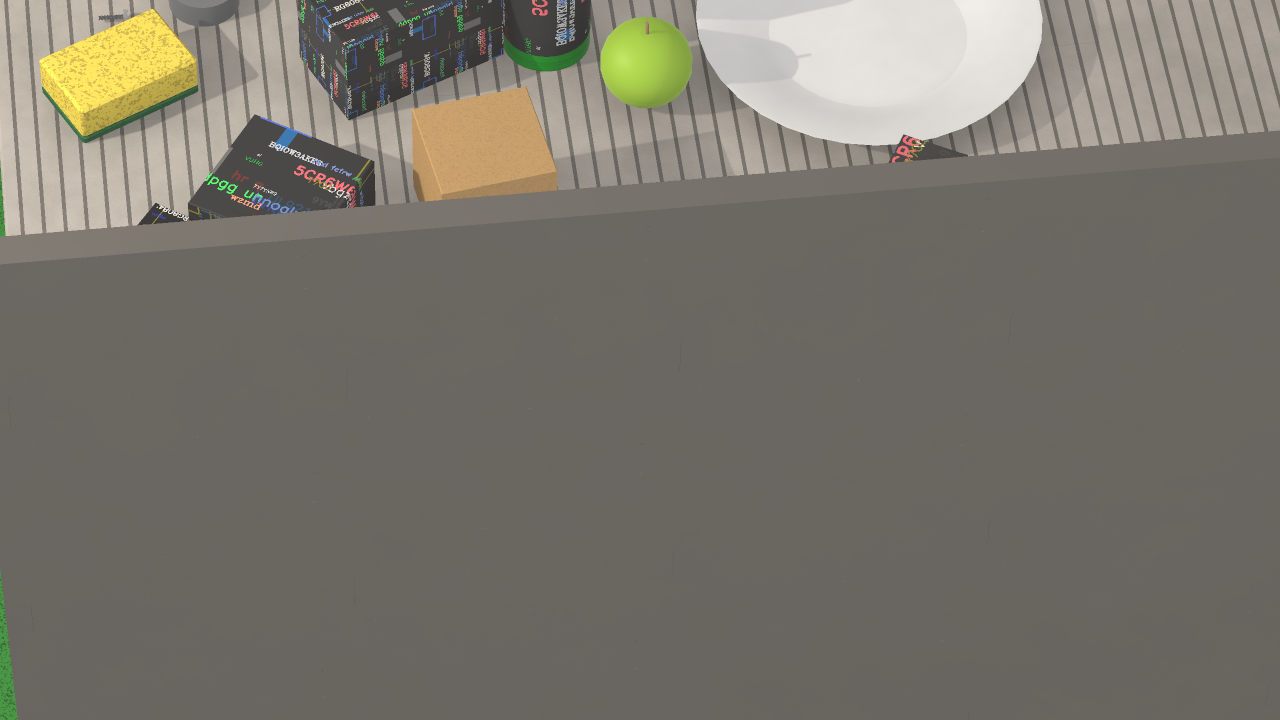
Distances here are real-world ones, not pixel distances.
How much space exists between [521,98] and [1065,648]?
0.576 metres

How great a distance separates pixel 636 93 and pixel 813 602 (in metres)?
0.560

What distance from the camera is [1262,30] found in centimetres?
385.5

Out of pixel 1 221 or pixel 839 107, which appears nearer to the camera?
pixel 839 107

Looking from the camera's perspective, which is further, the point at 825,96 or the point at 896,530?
the point at 825,96

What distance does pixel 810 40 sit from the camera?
3836 mm

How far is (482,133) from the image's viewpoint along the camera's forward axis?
3675 mm

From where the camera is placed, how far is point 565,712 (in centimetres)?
337.6

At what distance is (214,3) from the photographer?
12.560 ft

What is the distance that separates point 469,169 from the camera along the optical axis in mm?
3654

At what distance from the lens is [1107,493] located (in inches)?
128.99

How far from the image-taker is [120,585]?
10.580 ft

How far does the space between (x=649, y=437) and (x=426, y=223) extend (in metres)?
0.235

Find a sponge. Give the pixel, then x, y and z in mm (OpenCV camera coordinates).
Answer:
[119,75], at (-354, -194, 3764)

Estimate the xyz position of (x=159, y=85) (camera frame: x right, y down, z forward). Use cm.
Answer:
(-32.8, -18.7, 377.0)

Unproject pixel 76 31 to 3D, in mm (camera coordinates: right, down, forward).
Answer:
(-391, -228, 3835)

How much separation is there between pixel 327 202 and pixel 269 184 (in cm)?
4.2
